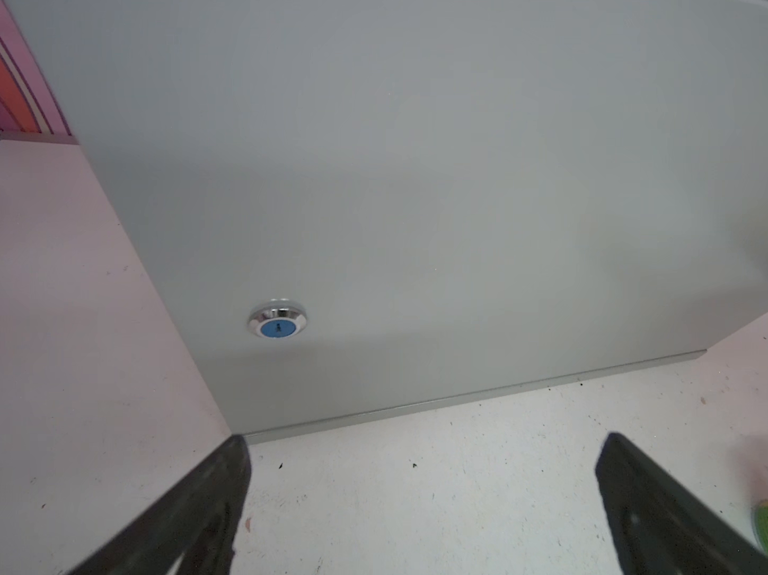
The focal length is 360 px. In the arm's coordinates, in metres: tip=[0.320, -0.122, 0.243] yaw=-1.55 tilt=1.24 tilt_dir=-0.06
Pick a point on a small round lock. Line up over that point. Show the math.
Small round lock: at (280, 319)
Where the gripper would land: (342, 562)
Offset right in the image ~ -0.054 m
Offset up in the image ~ 0.066 m
Image right, in the arm's axes = (cos(yaw), sin(yaw)) = (cos(-1.55), sin(-1.55)) = (0.021, -1.000)
Image up, in the arm's axes = (-sin(yaw), cos(yaw)) = (1.000, 0.021)
Move = offset right * image right + offset up * image up = -0.054 * (0.021, -1.000) + 0.066 * (1.000, 0.021) = (0.065, 0.055) m
Target = tip + move = (0.320, -0.122) + (0.065, 0.055) = (0.385, -0.067) m
Distance to move = sqrt(0.065**2 + 0.055**2) = 0.085 m
Already lined up (within 0.02 m)? 0.085 >= 0.02, so no
